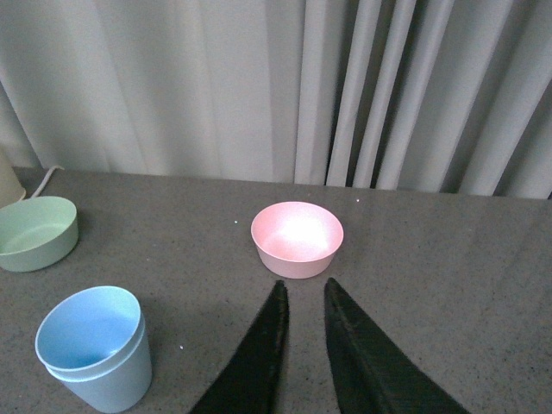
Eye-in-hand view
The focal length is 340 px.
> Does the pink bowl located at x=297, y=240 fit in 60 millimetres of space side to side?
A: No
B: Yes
A
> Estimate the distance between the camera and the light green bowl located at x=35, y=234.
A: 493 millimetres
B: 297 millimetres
A
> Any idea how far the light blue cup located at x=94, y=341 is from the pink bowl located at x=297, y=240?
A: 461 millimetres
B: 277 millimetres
B
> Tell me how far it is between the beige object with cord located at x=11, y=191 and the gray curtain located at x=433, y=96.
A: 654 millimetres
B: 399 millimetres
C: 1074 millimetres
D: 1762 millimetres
A
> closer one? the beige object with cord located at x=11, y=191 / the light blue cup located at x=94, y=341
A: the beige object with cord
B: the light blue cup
B
